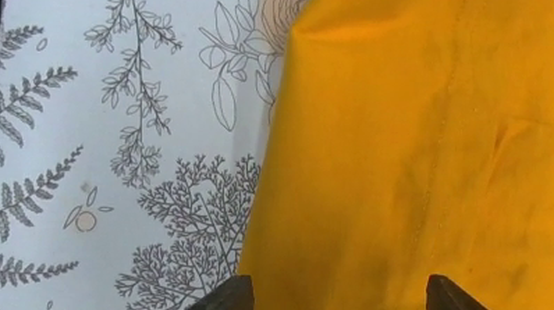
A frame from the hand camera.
<question>From the jaws, how far left or right is the orange-yellow cloth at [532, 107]? Answer in mm.</question>
<answer>right by 77 millimeters</answer>
<question>Compute the distance along the gripper's forward axis from the finger tips to the orange-yellow cloth. Answer in mm.</question>
<answer>~94 millimeters</answer>
